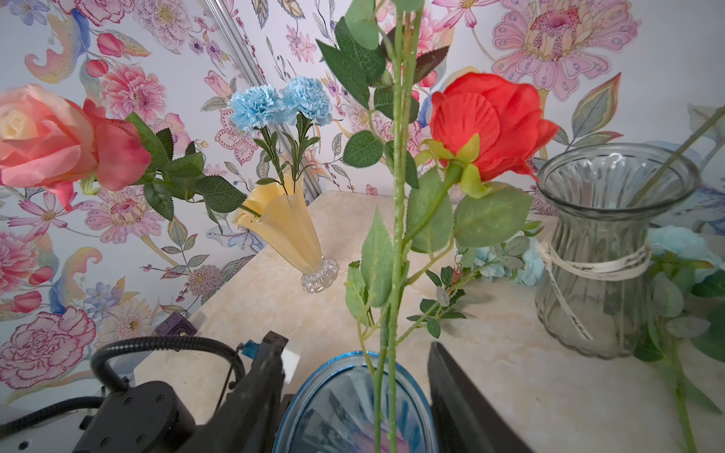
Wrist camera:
### If only the gripper can be moved, which way, right or left, should it go in the camera image to line up with the vase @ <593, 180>?
right

### After exchanging the positions of the red rose @ <492, 107> and the vase, would the camera see the vase as the more distant of the two?
no

### To set a sponge in the same half of the image as the red rose @ <492, 107>, should the robot put it in the left or right half?
right

### Suppose the arm on whichever side of the frame is closer handles the vase. Is that the left-side arm?
no

### After a horizontal flip of this photo, the gripper would be on which side of the red rose @ <492, 107>: right or left?
right

### If the red rose @ <492, 107> were perfectly sharp in this shot, would any blur on the vase come from it being in front of the focus or behind the focus?
behind the focus

